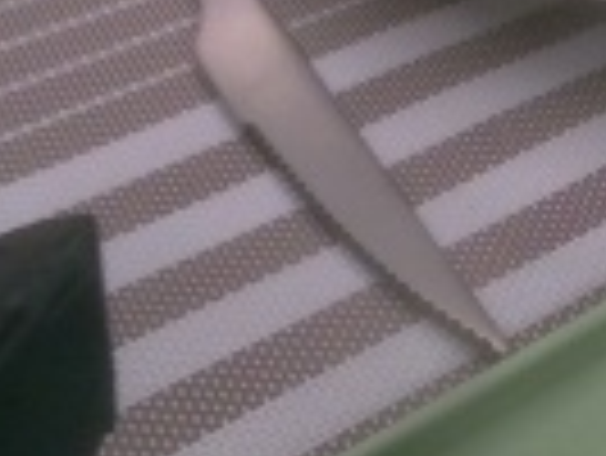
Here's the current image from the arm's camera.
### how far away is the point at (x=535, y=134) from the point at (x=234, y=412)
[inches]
approximately 3.4 inches

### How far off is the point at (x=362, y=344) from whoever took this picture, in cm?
approximately 17.5 centimeters

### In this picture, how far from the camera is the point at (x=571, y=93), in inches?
approximately 8.2 inches

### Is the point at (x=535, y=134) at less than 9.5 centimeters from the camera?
no

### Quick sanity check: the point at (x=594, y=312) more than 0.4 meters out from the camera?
no

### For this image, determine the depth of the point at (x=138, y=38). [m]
approximately 0.222 meters

